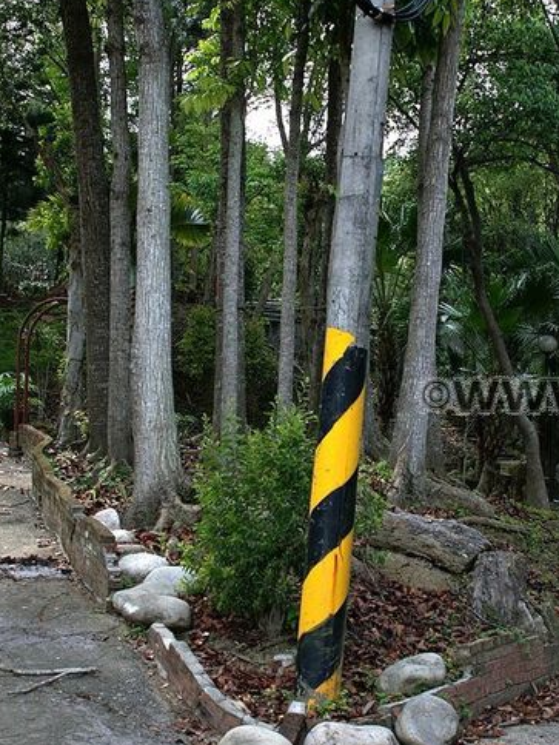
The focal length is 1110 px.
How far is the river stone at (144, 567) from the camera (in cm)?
857.0
